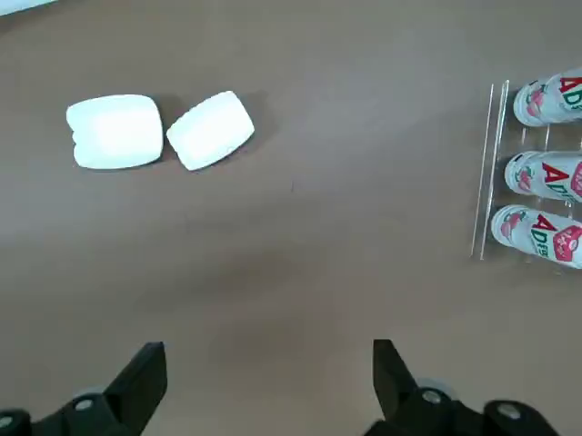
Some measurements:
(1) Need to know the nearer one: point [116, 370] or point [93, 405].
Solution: point [93, 405]
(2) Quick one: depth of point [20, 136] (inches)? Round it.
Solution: 24
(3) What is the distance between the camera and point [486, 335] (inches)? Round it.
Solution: 25
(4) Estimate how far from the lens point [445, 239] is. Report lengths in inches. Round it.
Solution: 24
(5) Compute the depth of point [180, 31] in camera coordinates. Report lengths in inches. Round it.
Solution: 22
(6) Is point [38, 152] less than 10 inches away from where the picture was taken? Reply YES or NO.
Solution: NO
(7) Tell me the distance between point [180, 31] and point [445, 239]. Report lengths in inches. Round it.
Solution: 22
